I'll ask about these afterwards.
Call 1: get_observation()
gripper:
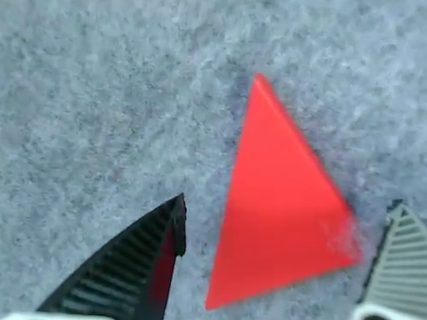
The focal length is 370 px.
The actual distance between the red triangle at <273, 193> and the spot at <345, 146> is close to 0.03 m.
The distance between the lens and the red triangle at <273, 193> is 0.12 m.
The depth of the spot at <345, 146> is 0.11 m.
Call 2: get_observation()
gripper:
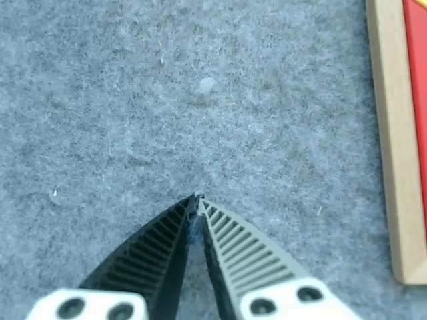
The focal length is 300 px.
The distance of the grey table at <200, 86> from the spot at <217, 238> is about 0.07 m.
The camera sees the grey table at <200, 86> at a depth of 0.14 m.
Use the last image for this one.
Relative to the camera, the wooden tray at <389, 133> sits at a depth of 0.12 m.
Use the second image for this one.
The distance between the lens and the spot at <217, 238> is 0.10 m.
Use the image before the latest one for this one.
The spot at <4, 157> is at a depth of 0.16 m.
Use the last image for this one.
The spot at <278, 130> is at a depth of 0.13 m.
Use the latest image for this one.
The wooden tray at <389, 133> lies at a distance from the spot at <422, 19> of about 0.04 m.
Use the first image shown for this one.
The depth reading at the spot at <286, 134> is 0.11 m.
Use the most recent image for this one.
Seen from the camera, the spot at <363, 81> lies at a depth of 0.13 m.
